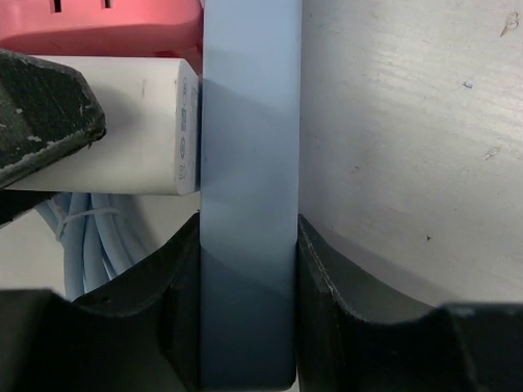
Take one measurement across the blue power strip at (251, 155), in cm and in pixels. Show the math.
True size ≈ 2.6 cm
Edge pixels: (202, 154), (298, 156)
Size in pixels = √((298 − 202)² + (156 − 154)²) = 96 px
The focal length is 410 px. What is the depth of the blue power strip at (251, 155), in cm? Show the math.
Depth = focal length × true size ÷ size in pixels = 410 × 2.6 ÷ 96 = 11.1 cm
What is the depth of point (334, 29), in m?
0.145
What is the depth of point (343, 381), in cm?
6.6
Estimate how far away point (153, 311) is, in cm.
7.0
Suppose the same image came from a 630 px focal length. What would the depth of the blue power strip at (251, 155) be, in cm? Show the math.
Depth = focal length × true size ÷ size in pixels = 630 × 2.6 ÷ 96 = 17.1 cm
